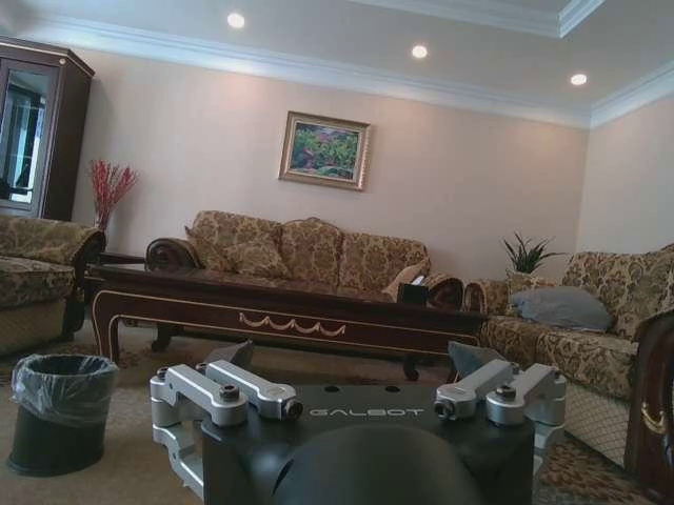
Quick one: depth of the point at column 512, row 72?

Approximately 3620 mm.

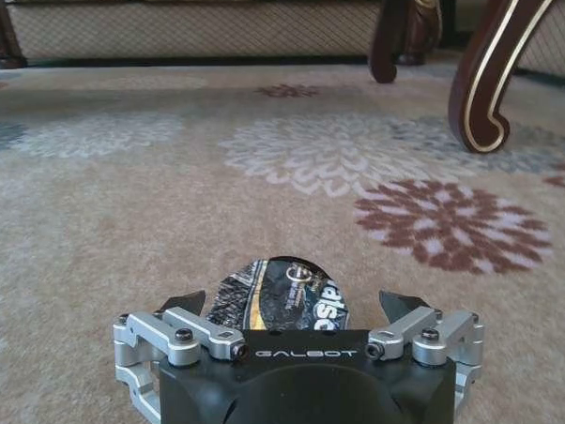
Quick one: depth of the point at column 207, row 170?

Approximately 571 mm.

